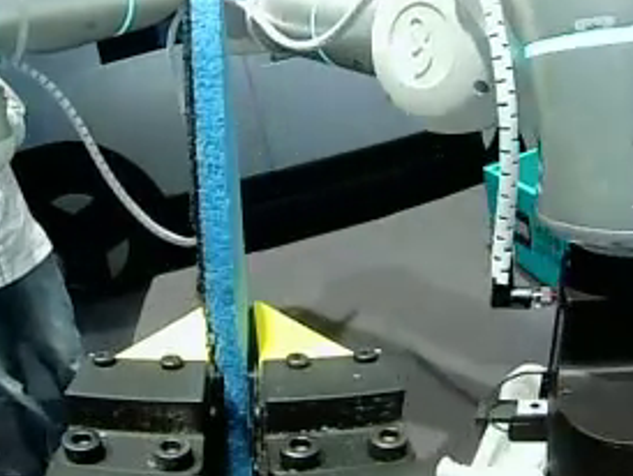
Prompt: Find the depth of the spot at <611, 68>. Measure in centimeters. Tell me briefly.
Response: It's about 13.8 cm away.

Prompt: What's the distance to the spot at <158, 181> from the camera position? Measure in centimeters. Tell me briefly.
Response: Around 261.3 cm.

Prompt: By what amount is the spot at <410, 340> deeper than the spot at <606, 139>? Measure in centimeters. Tell me briefly.
Response: 49.8 cm farther.

Prompt: Which one is more distant from the lens: the spot at <460, 195> or the spot at <248, 100>? Tell me briefly.
Response: Looks like the spot at <248, 100>.

